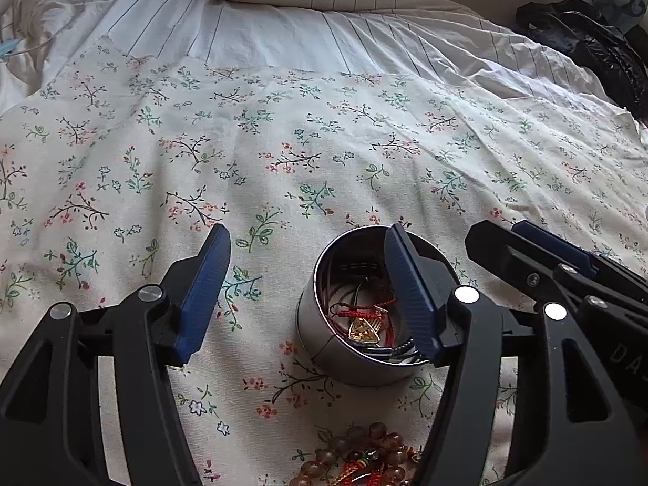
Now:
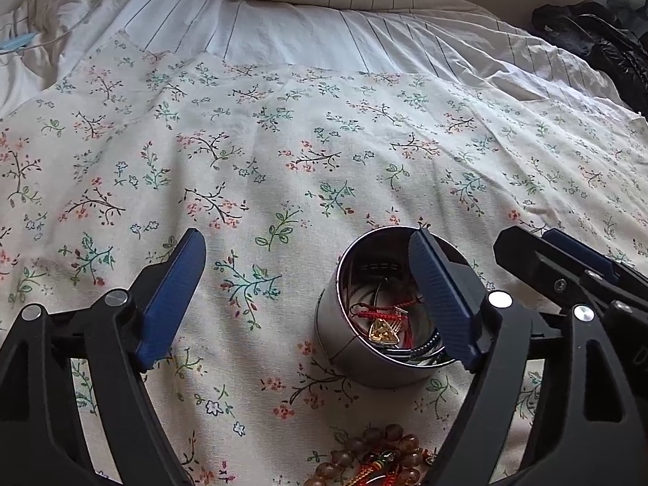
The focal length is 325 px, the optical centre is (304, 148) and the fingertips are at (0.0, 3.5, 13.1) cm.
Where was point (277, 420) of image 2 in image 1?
[261, 419]
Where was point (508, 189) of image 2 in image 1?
[490, 187]
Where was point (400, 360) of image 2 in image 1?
[380, 359]
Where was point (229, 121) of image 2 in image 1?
[211, 124]
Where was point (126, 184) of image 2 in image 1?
[110, 189]
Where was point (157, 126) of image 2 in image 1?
[139, 130]
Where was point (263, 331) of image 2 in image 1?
[245, 331]
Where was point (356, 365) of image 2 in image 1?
[336, 365]
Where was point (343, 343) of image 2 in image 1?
[322, 342]
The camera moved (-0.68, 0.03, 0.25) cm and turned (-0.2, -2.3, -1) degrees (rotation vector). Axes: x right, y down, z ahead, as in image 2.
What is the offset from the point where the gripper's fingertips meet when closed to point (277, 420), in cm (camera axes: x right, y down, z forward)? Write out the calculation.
In image 1: (261, 419)
Lens distortion: too large to triangulate
Depth ≈ 13.2 cm
Right of the camera ≈ -1.5 cm
Down from the camera ≈ 15.0 cm
From the fingertips = (right, down, depth) − fingertips = (-1.5, 15.0, 13.2) − (0.0, 3.5, 13.1) = (-1.5, 11.5, 0.1) cm
Is that point where the fingertips would close? no
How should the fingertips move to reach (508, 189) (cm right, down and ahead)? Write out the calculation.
In image 1: (490, 187)
Lens distortion: too large to triangulate
Depth ≈ 27.7 cm
Right of the camera ≈ 20.5 cm
Down from the camera ≈ 4.1 cm
From the fingertips = (right, down, depth) − fingertips = (20.5, 4.1, 27.7) − (0.0, 3.5, 13.1) = (20.5, 0.6, 14.6) cm
Is that point where the fingertips would close? no
